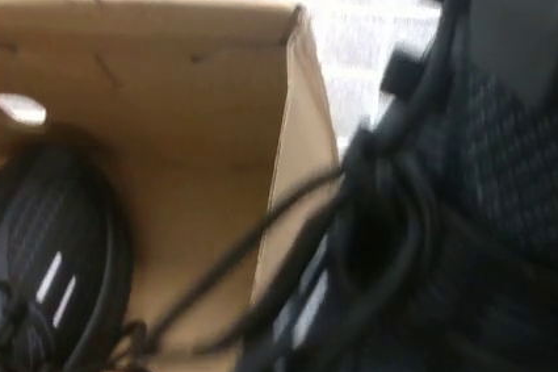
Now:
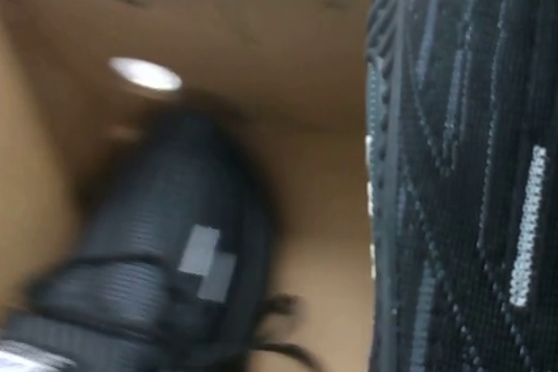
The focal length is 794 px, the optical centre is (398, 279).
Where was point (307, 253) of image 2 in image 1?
[161, 280]
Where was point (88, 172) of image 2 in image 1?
out of view
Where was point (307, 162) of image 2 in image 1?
[166, 194]
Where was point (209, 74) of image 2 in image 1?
[71, 110]
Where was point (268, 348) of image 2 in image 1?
[117, 370]
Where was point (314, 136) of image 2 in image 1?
[174, 170]
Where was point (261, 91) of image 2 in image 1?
[122, 128]
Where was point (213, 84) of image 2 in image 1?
[75, 119]
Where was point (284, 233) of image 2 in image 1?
[140, 260]
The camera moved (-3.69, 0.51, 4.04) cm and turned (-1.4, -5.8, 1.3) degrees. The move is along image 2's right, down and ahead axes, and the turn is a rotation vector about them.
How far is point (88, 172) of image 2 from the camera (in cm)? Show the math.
Match in image 1: out of view, so can't triangulate
Depth by eye ≈ 41.4 cm
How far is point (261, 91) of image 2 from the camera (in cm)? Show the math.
Match in image 1: (122, 128)
Lens distortion: small
Corrected for the turn = (122, 128) rotated by (1.4, 5.8, -1.3) degrees = (205, 118)
Parallax in x = 205 − 261 = -56 px
Pixels from centre = 205 − 398 = -193 px
Depth = (focal length × move right − pixels from centre × move ahead) ÷ parallax = (794 × (-3.69) − (-193) × 4.04) ÷ (-56) = (-2929.86 − (-779.72)) ÷ (-56) = -2150.14 ÷ (-56) = 38.4 cm
